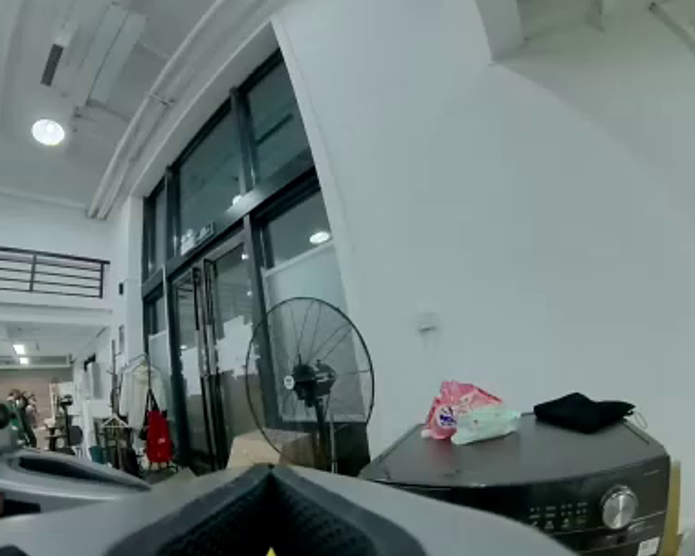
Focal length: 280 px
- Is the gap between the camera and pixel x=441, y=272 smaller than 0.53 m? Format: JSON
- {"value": false}
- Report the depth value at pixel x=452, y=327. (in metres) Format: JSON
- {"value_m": 1.25}
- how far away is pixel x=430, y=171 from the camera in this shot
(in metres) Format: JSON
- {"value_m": 1.44}
